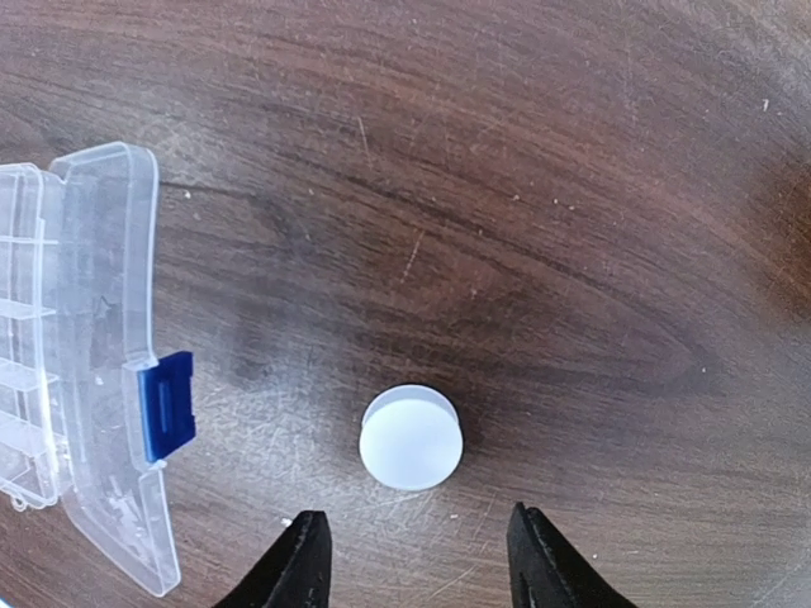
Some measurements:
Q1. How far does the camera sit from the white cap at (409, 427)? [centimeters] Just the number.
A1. 11

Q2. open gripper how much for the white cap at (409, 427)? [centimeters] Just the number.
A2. 3

